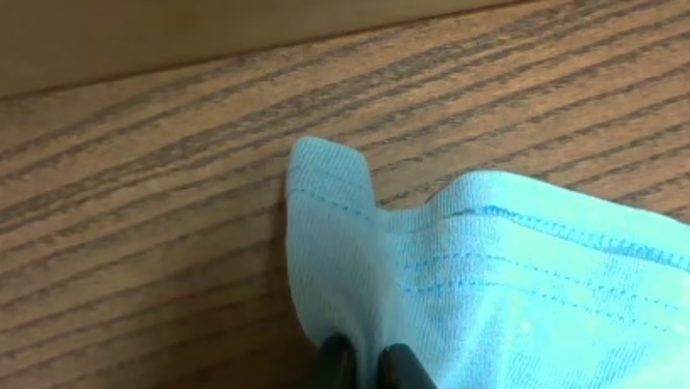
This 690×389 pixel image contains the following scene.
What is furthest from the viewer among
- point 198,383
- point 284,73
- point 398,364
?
point 284,73

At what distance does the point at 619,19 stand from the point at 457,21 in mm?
48

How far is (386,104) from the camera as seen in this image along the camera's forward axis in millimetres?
148

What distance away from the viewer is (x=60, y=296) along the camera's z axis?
136mm

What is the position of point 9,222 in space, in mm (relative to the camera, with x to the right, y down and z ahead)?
(-84, 7, 140)

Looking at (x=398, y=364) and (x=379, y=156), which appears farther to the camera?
(x=379, y=156)

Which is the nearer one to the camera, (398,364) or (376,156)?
(398,364)

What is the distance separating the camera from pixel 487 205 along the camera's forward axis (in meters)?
0.135

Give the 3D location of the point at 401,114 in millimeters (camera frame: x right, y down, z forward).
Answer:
(15, -22, 147)

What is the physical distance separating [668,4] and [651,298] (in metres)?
0.088

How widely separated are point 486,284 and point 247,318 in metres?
0.058

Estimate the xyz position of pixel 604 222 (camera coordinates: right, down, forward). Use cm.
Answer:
(6.6, 0.7, 13.7)

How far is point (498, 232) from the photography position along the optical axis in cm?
13.4

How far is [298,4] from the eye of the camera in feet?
0.441

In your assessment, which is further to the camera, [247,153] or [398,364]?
[247,153]

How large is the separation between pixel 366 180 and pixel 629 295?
0.236ft

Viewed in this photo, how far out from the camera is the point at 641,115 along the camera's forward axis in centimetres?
14.7

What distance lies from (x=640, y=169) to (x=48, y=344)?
0.155 meters

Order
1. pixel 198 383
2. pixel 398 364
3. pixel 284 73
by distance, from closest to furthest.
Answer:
1. pixel 398 364
2. pixel 198 383
3. pixel 284 73

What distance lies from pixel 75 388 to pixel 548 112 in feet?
0.448

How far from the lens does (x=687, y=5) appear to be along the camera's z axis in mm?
156

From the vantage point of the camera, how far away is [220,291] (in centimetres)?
13.6

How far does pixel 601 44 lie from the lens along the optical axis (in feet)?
0.500
